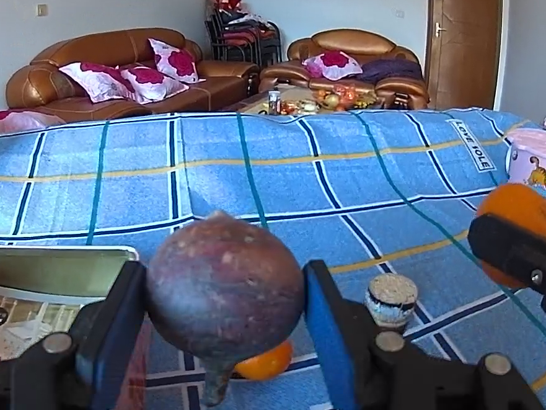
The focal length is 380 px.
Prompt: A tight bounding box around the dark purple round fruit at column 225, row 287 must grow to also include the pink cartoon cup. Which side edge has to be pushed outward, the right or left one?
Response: right

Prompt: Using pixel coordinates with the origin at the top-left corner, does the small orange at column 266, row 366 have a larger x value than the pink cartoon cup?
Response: no

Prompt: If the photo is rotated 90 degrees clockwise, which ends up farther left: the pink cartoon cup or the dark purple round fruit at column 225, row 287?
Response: the dark purple round fruit

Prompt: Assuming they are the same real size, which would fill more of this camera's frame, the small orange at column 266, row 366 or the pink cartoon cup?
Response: the small orange

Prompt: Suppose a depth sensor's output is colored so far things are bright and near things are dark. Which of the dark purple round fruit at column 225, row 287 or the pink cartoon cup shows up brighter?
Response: the pink cartoon cup

